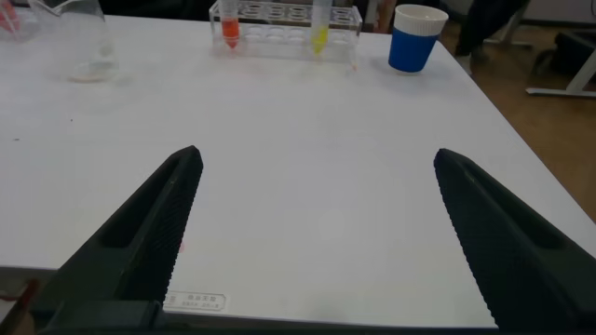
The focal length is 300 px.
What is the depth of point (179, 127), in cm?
36.4
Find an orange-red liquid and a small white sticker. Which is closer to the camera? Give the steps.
Orange-red liquid: pixel (230, 27), depth ≈ 49.2 cm
Small white sticker: pixel (181, 301), depth ≈ 21.3 cm
Comparison: 21.3 < 49.2
Answer: small white sticker
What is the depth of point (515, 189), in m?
0.32
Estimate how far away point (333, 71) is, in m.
0.50
